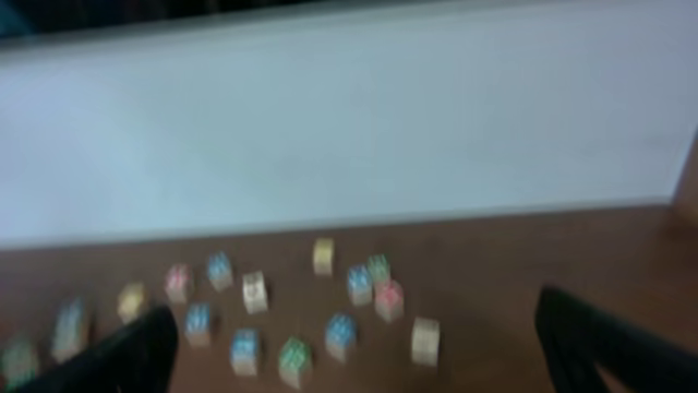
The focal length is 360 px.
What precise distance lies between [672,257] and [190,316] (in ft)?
2.42

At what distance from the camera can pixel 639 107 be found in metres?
0.58

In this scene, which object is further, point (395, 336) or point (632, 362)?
point (395, 336)

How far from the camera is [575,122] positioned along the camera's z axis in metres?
0.59

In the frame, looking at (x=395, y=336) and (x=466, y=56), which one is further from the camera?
(x=466, y=56)

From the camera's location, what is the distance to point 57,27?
567 millimetres

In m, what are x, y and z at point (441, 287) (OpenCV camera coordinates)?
(0.146, 0.141, 0.539)

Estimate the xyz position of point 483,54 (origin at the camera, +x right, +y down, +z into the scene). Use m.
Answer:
(0.212, -0.217, 0.541)

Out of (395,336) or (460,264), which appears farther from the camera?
(460,264)

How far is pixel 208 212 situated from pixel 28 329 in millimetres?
321

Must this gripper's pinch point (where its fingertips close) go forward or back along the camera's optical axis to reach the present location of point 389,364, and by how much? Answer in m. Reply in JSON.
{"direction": "forward", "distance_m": 0.344}

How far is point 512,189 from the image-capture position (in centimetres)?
66.1

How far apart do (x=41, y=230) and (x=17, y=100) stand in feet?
0.96

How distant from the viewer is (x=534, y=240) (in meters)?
0.61

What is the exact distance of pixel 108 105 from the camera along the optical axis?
0.60m

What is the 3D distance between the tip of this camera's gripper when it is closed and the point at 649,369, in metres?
0.06

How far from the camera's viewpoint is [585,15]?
51.0cm

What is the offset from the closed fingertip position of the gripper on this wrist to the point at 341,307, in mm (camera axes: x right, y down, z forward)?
(-5, 131, 428)

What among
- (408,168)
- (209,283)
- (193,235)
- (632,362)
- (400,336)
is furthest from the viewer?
(193,235)

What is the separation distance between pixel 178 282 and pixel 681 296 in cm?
73.8

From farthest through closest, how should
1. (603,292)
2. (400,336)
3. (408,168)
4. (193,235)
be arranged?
1. (193,235)
2. (408,168)
3. (603,292)
4. (400,336)

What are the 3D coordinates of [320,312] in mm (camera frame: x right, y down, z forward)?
(-37, 172, 516)

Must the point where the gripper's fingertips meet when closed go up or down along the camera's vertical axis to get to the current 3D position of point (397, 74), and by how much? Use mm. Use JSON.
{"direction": "up", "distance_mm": 226}

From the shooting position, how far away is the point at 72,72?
576mm

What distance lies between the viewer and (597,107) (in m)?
0.58

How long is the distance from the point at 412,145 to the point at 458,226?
0.18m

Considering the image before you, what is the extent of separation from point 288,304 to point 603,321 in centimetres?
50.4
